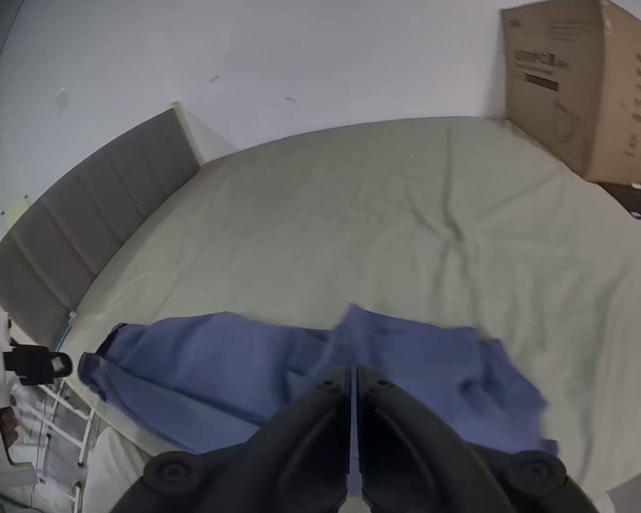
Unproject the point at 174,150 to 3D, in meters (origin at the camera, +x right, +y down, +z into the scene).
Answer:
(-0.706, -0.503, 1.030)

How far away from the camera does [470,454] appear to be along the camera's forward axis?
0.044 metres

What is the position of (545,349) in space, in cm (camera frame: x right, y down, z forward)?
(24.6, 10.3, 19.3)

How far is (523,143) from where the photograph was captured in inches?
22.37

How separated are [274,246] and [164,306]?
24.6cm

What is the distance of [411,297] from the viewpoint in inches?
11.87

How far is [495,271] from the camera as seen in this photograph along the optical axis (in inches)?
11.38

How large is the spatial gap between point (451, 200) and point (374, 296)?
257mm

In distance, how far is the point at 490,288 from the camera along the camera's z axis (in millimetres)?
274

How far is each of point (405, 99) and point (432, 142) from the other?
0.388 meters

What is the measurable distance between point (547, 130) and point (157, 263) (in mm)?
1188

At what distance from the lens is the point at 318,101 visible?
0.968m

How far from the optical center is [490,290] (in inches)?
10.71

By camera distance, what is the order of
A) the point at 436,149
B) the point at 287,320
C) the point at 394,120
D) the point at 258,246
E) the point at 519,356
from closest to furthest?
the point at 519,356 < the point at 287,320 < the point at 258,246 < the point at 436,149 < the point at 394,120

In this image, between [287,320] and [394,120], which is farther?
[394,120]

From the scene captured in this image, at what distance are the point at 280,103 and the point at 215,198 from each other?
575 mm

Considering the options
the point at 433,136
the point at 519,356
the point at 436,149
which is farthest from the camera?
the point at 433,136

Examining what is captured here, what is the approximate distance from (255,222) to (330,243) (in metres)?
0.211

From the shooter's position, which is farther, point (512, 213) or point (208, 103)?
point (208, 103)

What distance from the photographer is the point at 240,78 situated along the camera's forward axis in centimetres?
93.4

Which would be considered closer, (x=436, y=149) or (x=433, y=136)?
(x=436, y=149)

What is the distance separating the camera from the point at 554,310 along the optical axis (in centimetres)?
21.8

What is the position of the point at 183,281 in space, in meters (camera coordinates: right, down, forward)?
(-0.277, 0.048, 0.467)
